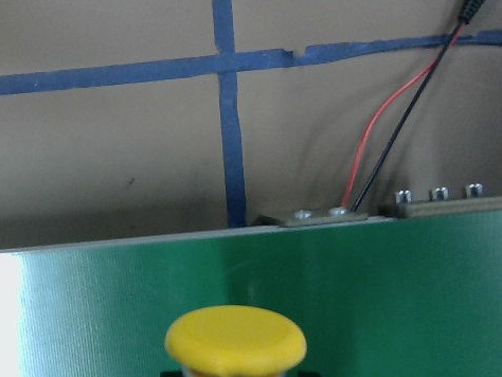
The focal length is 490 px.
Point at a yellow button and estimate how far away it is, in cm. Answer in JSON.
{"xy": [235, 346], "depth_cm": 14.3}
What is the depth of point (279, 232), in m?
0.194
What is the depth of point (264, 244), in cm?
19.5
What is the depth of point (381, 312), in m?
0.198
